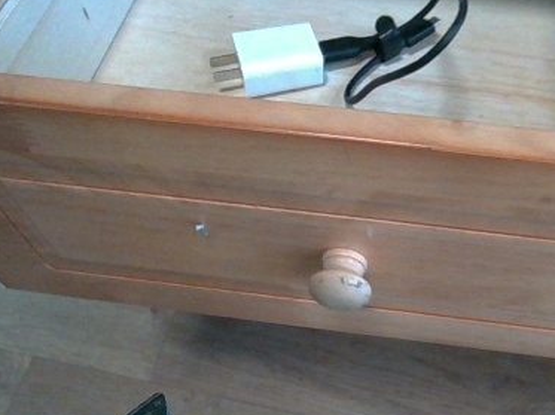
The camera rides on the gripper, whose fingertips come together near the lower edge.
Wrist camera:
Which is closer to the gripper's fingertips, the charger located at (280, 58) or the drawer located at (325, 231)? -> the drawer
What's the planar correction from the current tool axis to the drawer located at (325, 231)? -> left 1.9 centimeters, down 2.7 centimeters
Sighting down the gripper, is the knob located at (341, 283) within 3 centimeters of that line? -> no
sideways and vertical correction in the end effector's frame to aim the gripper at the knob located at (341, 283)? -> left 1.3 centimeters, down 4.5 centimeters
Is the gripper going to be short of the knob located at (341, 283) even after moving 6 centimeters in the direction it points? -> yes
